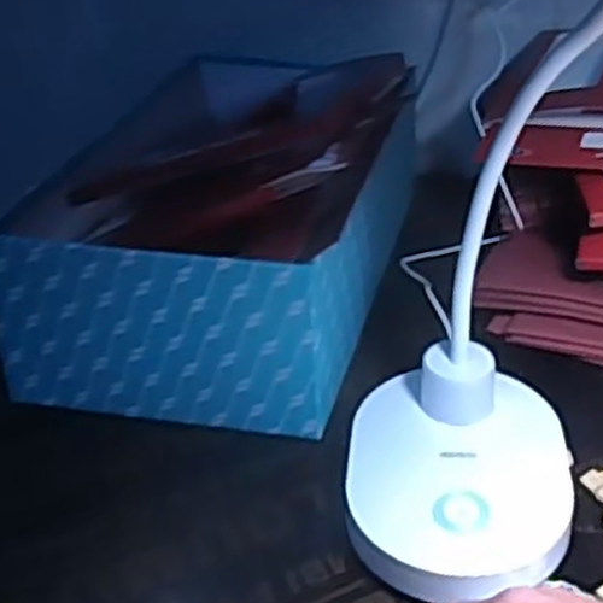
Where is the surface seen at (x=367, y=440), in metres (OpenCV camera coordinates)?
(0.037, 0.076, 0.537)

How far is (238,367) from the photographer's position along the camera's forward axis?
0.57 m

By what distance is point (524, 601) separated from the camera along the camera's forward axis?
364 mm

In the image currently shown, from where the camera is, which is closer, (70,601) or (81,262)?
(70,601)

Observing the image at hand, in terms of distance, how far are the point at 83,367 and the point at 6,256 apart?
81 millimetres

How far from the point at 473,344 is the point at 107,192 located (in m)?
0.28

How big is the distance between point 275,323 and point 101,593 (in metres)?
0.16

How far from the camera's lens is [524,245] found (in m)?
0.69

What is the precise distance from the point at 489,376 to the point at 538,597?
192mm

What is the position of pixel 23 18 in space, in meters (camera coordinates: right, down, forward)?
(-0.229, -0.234, 0.791)

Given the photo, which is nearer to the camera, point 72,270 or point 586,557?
point 586,557

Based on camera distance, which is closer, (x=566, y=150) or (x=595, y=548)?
(x=595, y=548)

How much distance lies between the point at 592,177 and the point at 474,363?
16.3 centimetres

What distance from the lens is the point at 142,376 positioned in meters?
0.59

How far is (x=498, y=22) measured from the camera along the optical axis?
809 millimetres

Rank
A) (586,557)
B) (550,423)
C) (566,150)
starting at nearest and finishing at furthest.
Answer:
(586,557) < (550,423) < (566,150)

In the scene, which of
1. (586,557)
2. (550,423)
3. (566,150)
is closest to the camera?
(586,557)

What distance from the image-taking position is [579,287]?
2.145 ft

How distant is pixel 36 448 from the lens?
1.964 ft

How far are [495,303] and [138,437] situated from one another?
25.6 cm

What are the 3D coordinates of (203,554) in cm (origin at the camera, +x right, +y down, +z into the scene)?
(-4.8, 12.7, 51.6)

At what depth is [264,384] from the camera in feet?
1.87

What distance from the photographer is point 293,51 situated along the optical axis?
866 mm
